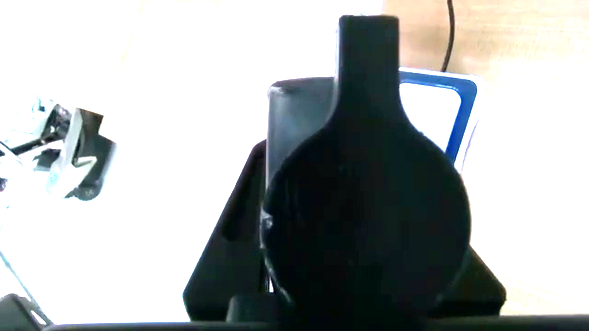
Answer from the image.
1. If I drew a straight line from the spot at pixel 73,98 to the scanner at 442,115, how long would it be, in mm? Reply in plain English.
The distance from the spot at pixel 73,98 to the scanner at 442,115 is 715 mm.
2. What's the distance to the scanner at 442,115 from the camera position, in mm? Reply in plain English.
The camera sees the scanner at 442,115 at a depth of 280 mm.
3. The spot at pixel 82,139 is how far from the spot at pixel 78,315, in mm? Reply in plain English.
Between the spot at pixel 78,315 and the spot at pixel 82,139, the distance is 1106 mm.
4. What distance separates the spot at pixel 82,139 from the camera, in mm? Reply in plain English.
The spot at pixel 82,139 sits 1743 mm from the camera.
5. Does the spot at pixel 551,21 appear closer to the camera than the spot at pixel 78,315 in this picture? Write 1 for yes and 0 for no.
1
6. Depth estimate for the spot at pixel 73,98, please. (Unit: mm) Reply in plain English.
The camera sees the spot at pixel 73,98 at a depth of 638 mm.
